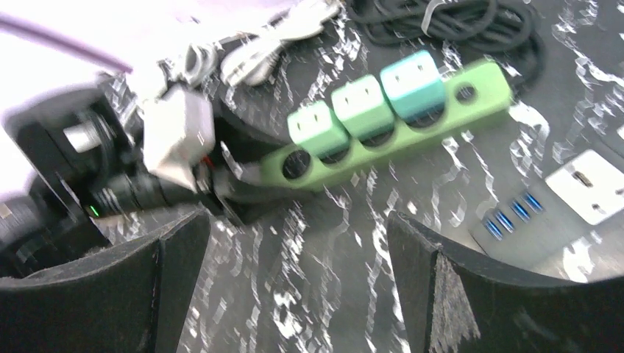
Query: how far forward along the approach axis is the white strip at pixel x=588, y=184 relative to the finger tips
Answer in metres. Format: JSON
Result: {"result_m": 0.045}
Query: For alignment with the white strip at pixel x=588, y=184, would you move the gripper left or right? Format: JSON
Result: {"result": "right"}
